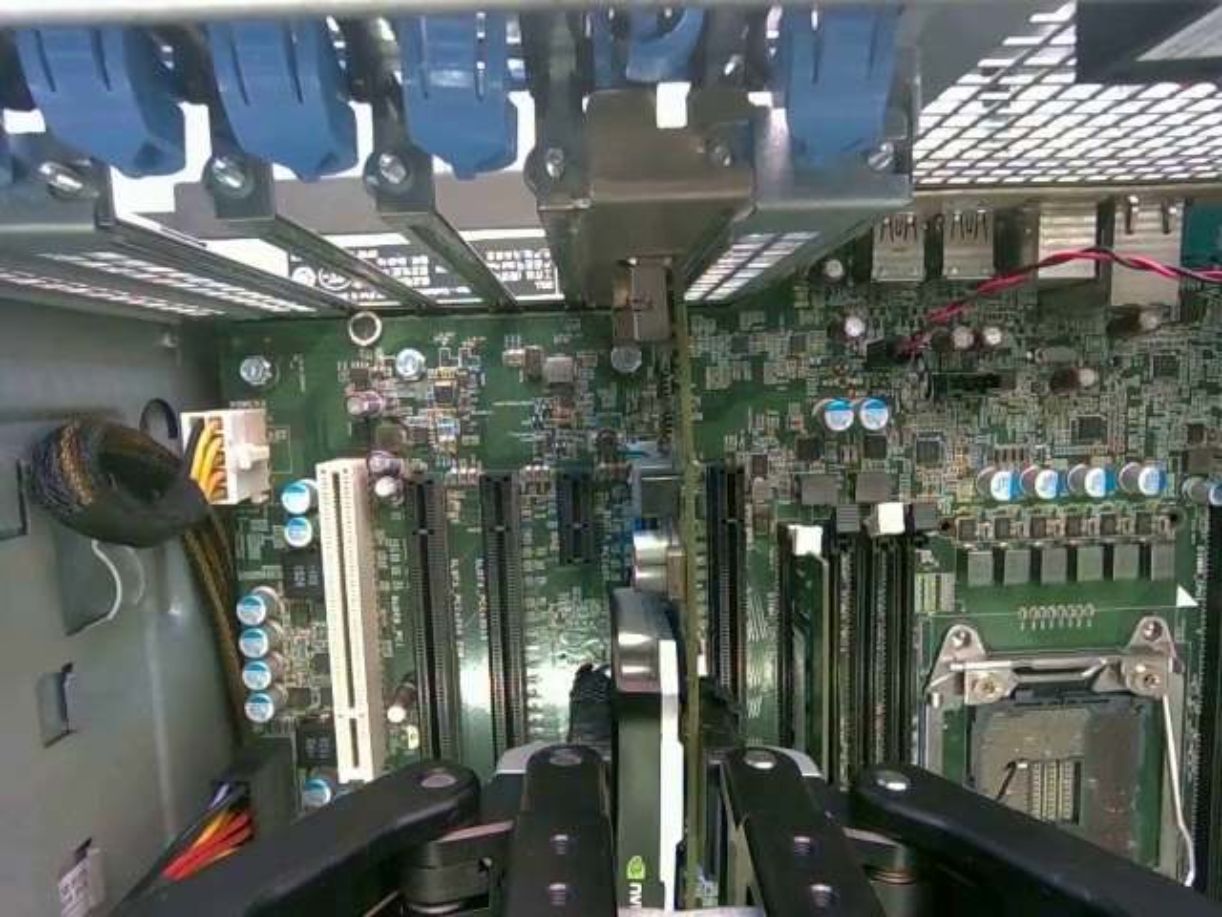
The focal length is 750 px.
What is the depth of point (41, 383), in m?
0.147
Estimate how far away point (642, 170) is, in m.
0.093
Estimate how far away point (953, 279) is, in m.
0.190
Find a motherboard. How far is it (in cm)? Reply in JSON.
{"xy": [951, 545], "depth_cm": 21.1}
